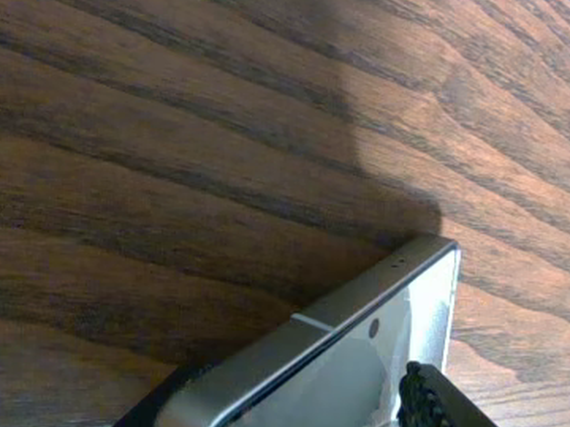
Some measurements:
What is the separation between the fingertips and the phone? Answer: About 2.1 centimetres straight-line.
